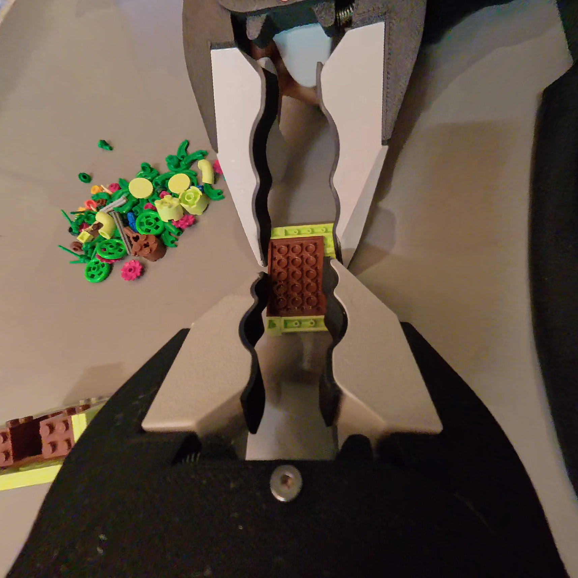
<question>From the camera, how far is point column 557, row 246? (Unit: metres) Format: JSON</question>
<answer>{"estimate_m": 0.131}</answer>
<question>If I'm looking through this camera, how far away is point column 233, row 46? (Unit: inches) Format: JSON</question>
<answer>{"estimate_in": 4.7}</answer>
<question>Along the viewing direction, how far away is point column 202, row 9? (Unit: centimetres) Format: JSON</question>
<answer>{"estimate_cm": 11.7}</answer>
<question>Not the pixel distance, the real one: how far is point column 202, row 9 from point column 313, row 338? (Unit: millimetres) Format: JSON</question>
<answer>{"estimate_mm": 156}</answer>
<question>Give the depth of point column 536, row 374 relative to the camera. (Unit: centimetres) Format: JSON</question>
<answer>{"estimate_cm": 12.6}</answer>
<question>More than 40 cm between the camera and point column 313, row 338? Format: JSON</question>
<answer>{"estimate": false}</answer>
